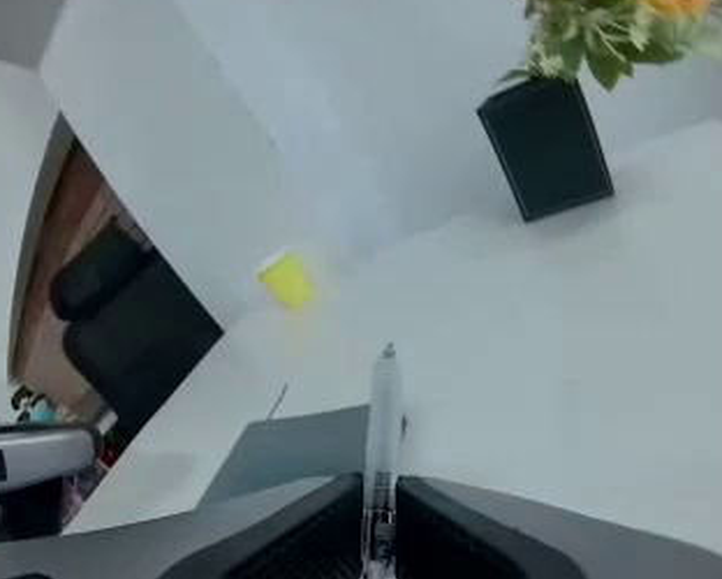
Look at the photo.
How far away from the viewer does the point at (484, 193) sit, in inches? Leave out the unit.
22.2
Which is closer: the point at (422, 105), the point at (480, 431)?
point at (480, 431)
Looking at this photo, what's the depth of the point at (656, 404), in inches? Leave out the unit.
4.4
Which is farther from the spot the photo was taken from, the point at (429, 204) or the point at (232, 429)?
point at (429, 204)
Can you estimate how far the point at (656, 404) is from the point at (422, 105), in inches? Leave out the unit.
21.0
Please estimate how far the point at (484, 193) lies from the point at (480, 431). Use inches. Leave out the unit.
19.4
